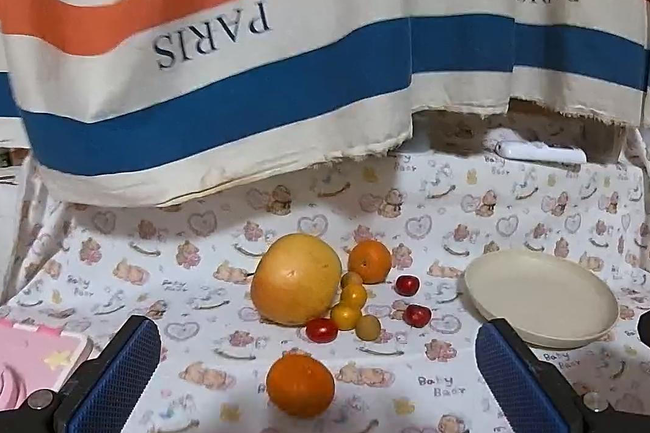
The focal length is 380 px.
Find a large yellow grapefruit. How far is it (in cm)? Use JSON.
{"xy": [294, 281], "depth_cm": 31.9}
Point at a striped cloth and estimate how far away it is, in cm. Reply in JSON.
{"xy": [179, 2], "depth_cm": 30.6}
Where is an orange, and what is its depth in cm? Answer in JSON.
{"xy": [298, 383], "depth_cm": 23.8}
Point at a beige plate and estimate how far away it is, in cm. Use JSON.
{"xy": [553, 300], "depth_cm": 36.8}
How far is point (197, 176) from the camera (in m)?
0.357
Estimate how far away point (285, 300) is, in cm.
32.0
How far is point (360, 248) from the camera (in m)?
0.429
